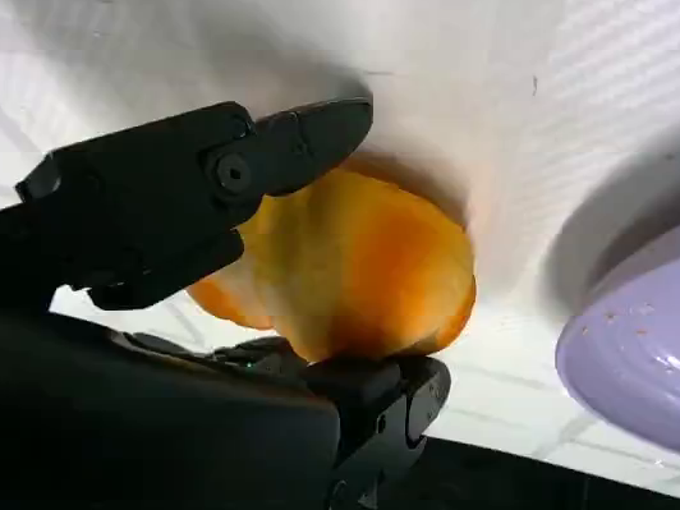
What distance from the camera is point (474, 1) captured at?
0.330 feet

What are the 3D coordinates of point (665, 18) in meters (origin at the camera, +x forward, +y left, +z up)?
(0.092, -0.059, 0.043)

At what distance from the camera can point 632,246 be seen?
0.469 ft

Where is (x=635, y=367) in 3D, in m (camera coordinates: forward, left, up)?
(0.185, -0.112, -0.043)

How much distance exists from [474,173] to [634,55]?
48 mm

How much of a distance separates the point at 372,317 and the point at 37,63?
0.427 ft

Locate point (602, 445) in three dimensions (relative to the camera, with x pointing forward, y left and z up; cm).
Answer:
(31.9, -17.3, -12.6)

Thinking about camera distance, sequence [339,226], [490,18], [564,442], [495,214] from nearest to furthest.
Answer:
[490,18] → [339,226] → [495,214] → [564,442]

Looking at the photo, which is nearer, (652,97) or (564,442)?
(652,97)

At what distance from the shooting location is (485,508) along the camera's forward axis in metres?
0.68

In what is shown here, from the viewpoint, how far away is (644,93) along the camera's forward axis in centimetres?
10.4

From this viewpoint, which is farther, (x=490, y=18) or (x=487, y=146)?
(x=487, y=146)

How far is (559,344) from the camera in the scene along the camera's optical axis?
0.15m

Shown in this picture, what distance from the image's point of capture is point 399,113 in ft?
0.43

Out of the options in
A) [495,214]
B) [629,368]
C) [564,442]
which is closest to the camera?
[495,214]

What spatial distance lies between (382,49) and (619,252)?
0.09m

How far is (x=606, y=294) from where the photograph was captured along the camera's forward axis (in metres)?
0.12

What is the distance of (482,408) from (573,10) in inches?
10.83

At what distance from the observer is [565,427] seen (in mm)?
310

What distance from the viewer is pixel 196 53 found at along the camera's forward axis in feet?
0.44

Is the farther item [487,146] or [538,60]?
[487,146]
